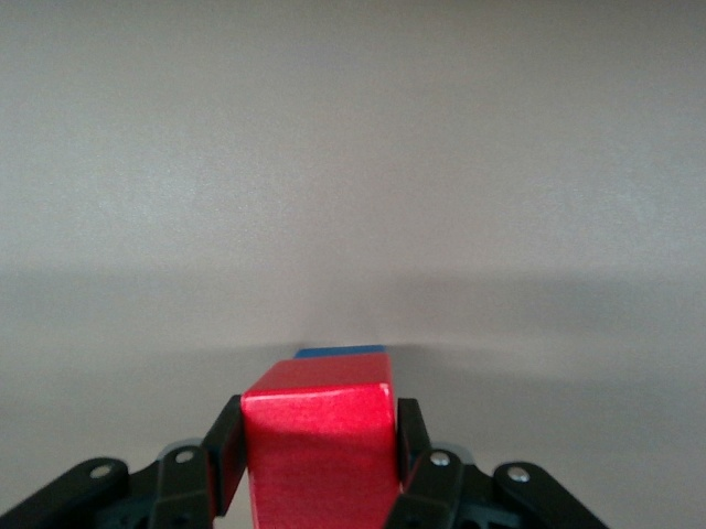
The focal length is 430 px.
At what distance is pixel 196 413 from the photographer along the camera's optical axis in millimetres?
239

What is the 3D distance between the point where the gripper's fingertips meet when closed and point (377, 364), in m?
0.029

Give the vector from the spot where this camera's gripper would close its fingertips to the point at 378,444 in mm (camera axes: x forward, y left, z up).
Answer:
(-25, -18, 1)

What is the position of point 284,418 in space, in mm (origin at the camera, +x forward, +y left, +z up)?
(140, 24, -50)

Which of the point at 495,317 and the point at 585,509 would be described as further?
the point at 495,317

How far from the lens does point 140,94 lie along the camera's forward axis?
22.8 centimetres

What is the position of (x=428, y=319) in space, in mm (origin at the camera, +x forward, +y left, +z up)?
(230, -39, -28)

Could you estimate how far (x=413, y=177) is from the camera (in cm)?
22.5

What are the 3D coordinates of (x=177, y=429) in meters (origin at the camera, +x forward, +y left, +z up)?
(0.240, 0.101, -0.092)

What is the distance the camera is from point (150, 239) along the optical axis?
233 mm

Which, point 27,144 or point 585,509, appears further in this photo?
point 27,144

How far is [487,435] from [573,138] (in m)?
0.165

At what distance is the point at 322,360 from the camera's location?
0.184 m

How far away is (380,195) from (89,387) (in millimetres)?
196

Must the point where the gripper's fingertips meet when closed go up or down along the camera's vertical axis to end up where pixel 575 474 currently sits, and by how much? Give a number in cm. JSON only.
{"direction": "down", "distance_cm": 5.4}

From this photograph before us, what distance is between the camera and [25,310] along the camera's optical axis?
240 mm

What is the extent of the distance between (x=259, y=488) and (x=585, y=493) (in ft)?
0.621

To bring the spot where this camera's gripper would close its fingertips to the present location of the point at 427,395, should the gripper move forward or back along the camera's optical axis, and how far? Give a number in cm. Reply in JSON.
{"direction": "forward", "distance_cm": 6.9}

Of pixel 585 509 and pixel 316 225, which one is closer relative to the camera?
pixel 585 509

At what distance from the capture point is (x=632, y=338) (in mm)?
226

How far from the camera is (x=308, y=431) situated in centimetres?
14.0

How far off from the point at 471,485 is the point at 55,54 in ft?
0.932

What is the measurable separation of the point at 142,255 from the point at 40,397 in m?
0.104

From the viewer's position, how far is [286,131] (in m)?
0.226

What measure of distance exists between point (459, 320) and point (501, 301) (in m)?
0.024
